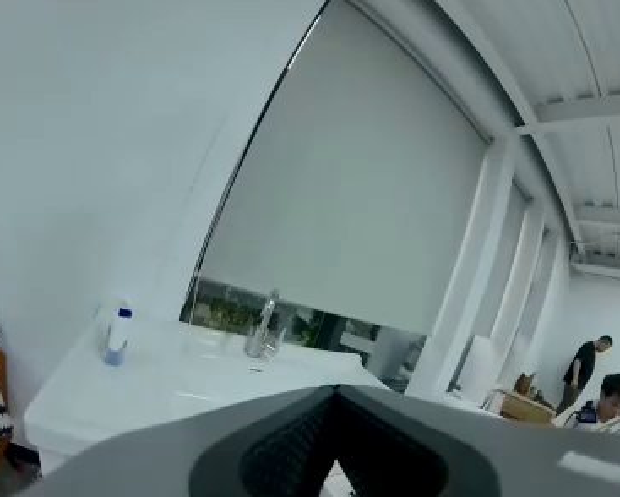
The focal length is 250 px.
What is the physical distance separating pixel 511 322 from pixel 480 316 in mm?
486

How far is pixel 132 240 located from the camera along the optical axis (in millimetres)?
686

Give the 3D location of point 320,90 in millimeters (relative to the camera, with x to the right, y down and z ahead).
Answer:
(35, -723, 1069)

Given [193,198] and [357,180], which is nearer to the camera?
[193,198]

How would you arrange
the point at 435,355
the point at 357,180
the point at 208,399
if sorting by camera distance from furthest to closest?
the point at 435,355
the point at 357,180
the point at 208,399

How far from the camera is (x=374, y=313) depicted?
134.0 centimetres

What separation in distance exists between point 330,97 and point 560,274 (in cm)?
393.6

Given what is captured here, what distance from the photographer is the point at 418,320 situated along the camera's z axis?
1529mm

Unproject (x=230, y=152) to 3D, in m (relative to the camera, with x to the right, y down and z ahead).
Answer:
(-0.257, -0.307, 0.789)

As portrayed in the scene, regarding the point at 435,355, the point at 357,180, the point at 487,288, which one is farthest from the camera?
the point at 487,288

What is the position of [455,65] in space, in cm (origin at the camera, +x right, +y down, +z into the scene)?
(88.7, -118.2, 127.4)

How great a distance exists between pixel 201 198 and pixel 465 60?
1764 millimetres

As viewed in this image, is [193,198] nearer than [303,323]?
Yes

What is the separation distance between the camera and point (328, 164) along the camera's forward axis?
1.124 m

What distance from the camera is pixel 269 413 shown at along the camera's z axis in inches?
3.16

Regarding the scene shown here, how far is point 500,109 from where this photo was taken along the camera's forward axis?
148.9 cm

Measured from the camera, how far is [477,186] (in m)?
1.719

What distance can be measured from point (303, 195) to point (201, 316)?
0.661 metres

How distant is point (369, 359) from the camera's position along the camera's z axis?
71.67 inches

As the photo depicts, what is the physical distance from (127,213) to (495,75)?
2.132 metres

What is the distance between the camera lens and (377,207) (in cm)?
127.4

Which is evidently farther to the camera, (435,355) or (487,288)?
(487,288)

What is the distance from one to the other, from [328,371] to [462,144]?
172.2 cm
